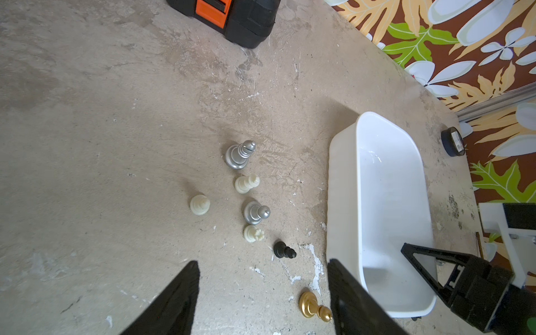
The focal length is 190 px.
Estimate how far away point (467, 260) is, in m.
0.229
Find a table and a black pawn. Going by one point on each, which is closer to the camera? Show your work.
Table: at (87, 144), depth ≈ 17.0 cm
Black pawn: at (284, 250), depth ≈ 21.6 cm
Compare the depths: 17.0 < 21.6
Answer: table
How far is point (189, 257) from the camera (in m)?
0.188
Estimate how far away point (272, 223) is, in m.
0.237
